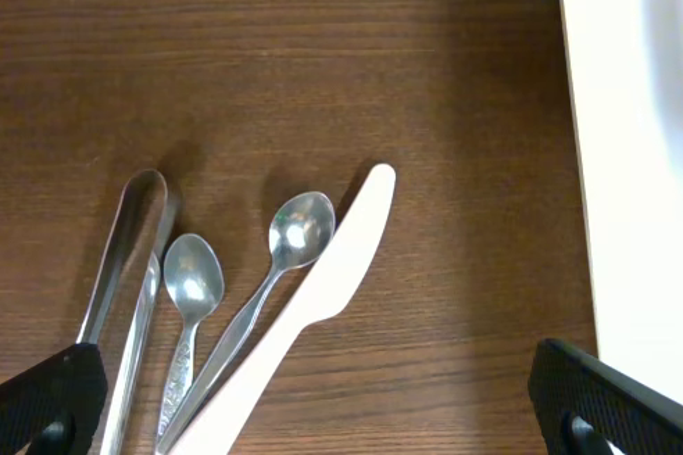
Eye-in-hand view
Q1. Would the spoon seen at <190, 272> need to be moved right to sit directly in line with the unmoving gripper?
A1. yes

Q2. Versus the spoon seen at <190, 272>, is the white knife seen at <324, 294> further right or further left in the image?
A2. right

